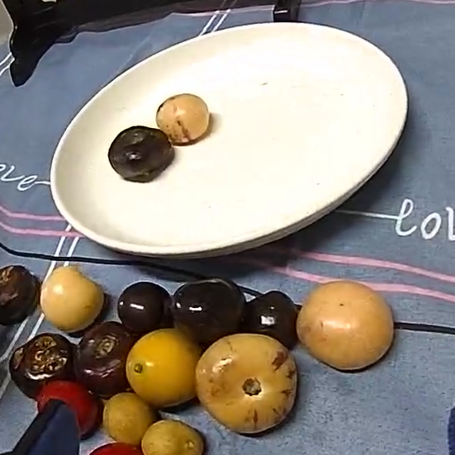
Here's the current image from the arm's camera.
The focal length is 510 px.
If you cut out the rough dark brown fruit located at (8, 292) and the pale fruit located at (182, 118) and pasted them in a row keeping their left-to-right order, which would be leftmost, the pale fruit located at (182, 118) or the rough dark brown fruit located at (8, 292)?
The rough dark brown fruit.
To line the dark purple fruit located at (141, 154) up vertically with the rough dark brown fruit located at (8, 292) in the picture, must the dark purple fruit located at (141, 154) slide to the right?
No.
